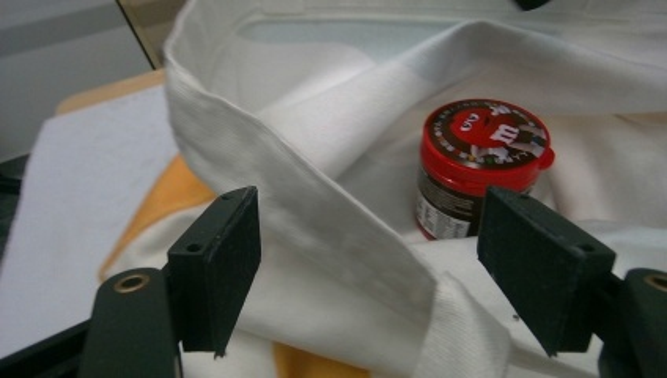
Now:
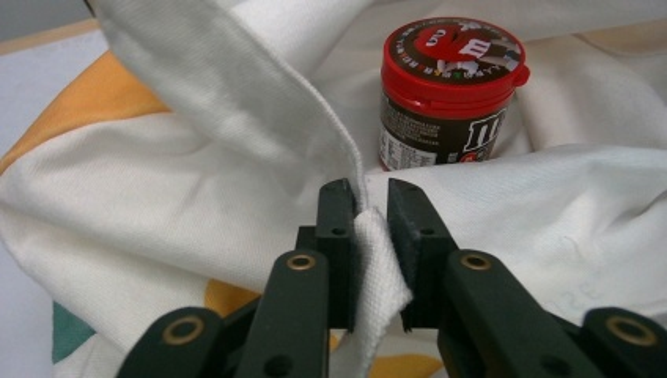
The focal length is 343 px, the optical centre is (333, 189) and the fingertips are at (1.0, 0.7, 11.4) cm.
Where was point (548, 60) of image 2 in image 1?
[575, 130]
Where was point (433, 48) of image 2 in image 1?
[467, 133]
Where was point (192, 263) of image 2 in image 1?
[263, 331]
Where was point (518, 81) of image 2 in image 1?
[544, 164]
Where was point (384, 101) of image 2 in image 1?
[422, 173]
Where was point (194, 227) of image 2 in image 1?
[261, 301]
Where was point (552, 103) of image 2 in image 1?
[579, 172]
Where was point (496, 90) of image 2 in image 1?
[524, 173]
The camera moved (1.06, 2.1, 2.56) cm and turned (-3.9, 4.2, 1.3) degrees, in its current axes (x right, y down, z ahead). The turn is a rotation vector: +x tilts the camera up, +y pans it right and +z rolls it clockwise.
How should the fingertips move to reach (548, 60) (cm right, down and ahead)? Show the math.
Match in image 1: (575, 130)
Lens distortion: small
Corrected for the turn = (575, 130) rotated by (3.9, -4.2, -1.3) degrees = (541, 104)
Parallax in y = 104 - 60 = 44 px
Pixels from centre = 104 - 189 = -85 px
Depth = (focal length × move down - pixels from centre × move ahead) / parallax = (343 × 2.1 - (-85) × 2.56) / 44 = (720.3 - (-217.6)) / 44 = 937.9 / 44 = 21.3 cm
Right of the camera ≈ 13.5 cm
Down from the camera ≈ -8.1 cm
Offset = (right, down, depth) - fingertips = (13.5, -8.1, 21.3) - (1.0, 0.7, 11.4) = (12.5, -8.8, 9.9) cm
Would the fingertips close on that exact spot? no
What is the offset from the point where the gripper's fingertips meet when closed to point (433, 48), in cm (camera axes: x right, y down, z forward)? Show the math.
Match in image 1: (467, 133)
Lens distortion: small
Corrected for the turn = (467, 133) rotated by (3.9, -4.2, -1.3) degrees = (439, 108)
Parallax in y = 108 - 48 = 60 px
Pixels from centre = 108 - 189 = -81 px
Depth = (focal length × move down - pixels from centre × move ahead) / parallax = (343 × 2.1 - (-81) × 2.56) / 60 = (720.3 - (-207.36)) / 60 = 927.66 / 60 = 15.5 cm
Right of the camera = (x - centre x) × depth / focal length = (433 - 333) × 15.5 / 343 = 4.5 cm
Down from the camera = (y - centre y) × depth / focal length = (48 - 189) × 15.5 / 343 = -6.4 cm
Offset = (right, down, depth) - fingertips = (4.5, -6.4, 15.5) - (1.0, 0.7, 11.4) = (3.5, -7.1, 4.1) cm
Would the fingertips close on that exact spot? no
